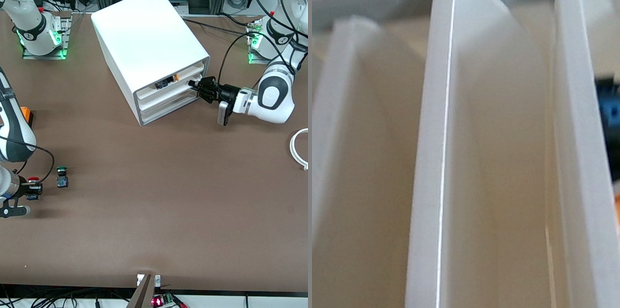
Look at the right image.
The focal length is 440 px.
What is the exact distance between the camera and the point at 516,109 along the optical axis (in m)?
0.278

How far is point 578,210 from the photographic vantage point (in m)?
0.166

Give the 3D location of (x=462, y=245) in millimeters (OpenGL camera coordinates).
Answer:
(-2, -43, -202)

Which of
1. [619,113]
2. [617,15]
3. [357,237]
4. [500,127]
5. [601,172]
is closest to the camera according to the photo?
[601,172]

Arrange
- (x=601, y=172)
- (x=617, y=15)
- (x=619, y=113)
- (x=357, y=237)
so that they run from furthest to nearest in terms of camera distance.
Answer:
(x=617, y=15) > (x=357, y=237) > (x=619, y=113) > (x=601, y=172)

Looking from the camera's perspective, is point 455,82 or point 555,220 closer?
point 555,220

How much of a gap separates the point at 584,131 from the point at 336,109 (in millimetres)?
121

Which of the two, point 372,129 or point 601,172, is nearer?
point 601,172

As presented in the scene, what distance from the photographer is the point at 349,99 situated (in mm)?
236

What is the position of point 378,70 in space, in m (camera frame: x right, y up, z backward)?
(-0.053, 0.050, -0.266)

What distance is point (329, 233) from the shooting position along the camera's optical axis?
0.196m

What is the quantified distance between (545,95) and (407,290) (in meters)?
0.168

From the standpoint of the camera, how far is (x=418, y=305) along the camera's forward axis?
0.473 ft

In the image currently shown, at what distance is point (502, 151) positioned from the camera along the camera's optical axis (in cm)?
29.8

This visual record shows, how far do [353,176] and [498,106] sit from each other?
10.0cm

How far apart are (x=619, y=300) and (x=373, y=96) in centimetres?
18.7

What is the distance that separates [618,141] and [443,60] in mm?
86

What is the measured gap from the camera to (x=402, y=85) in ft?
0.910

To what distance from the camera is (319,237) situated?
7.35 inches

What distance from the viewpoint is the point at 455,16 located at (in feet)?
0.776

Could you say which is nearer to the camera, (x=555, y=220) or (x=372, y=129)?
(x=555, y=220)

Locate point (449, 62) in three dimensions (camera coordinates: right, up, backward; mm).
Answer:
(-8, 42, -207)
